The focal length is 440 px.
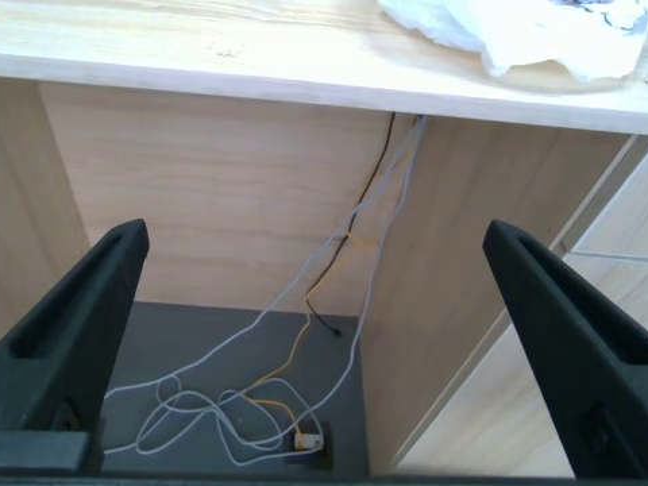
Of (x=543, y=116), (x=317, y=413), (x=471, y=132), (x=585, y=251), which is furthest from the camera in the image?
(x=317, y=413)

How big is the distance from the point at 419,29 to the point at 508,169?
24.2 cm

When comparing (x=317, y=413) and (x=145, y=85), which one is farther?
(x=317, y=413)

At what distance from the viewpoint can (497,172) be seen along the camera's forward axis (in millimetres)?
606

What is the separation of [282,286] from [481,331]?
716 mm

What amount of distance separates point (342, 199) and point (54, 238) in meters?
0.637

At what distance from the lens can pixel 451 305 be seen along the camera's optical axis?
2.322ft

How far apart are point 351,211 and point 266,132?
0.904 ft

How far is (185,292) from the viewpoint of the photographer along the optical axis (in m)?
1.268

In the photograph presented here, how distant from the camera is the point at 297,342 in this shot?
1267 mm

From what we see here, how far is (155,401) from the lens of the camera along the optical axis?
1115 mm

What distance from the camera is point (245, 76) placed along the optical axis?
31.4 cm

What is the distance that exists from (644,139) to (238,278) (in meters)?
0.992

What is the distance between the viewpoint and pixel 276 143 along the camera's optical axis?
0.933m

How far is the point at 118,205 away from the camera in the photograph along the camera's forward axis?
1.038 meters

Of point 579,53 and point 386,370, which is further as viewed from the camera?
point 386,370

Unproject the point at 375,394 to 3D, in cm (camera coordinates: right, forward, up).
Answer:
(12.0, 108.5, -36.3)

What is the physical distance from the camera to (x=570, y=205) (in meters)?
0.462

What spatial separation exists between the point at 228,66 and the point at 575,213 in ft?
1.147

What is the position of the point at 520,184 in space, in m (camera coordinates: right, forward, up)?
(0.228, 0.553, 0.068)

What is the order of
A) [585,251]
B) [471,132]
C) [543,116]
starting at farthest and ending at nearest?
[471,132], [585,251], [543,116]

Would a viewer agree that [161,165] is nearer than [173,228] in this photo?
Yes

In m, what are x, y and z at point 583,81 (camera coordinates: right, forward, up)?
(0.194, 0.361, 0.121)
